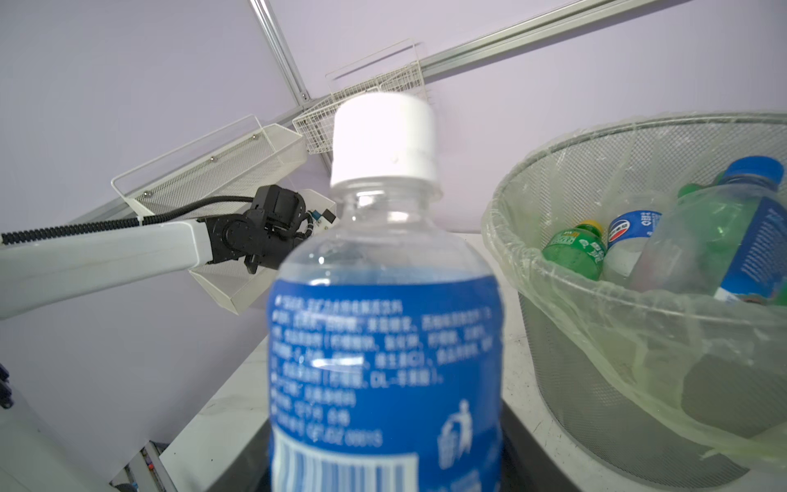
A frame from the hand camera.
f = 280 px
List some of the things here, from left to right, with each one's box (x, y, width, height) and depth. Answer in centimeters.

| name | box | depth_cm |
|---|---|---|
| white wire basket | [111, 115, 197, 199] | 65.2 |
| green plastic bottle | [542, 220, 64, 60] | 30.4 |

